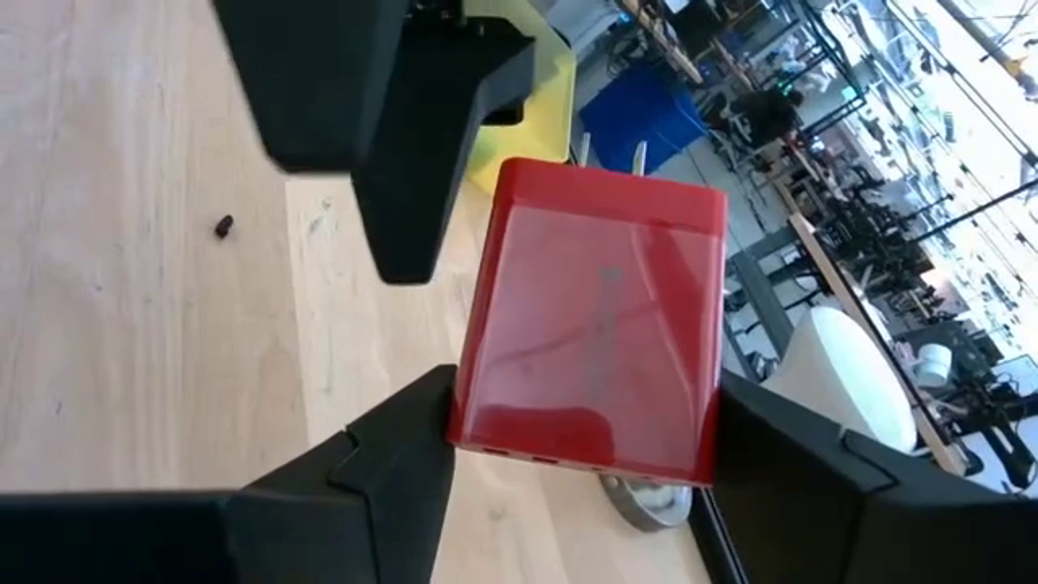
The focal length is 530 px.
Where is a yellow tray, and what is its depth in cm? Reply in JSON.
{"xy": [524, 140], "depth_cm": 39.2}
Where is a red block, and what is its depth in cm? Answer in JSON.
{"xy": [586, 391], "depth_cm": 8.8}
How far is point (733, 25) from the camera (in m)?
4.534
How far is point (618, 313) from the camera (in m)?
0.092
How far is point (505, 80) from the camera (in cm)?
14.5
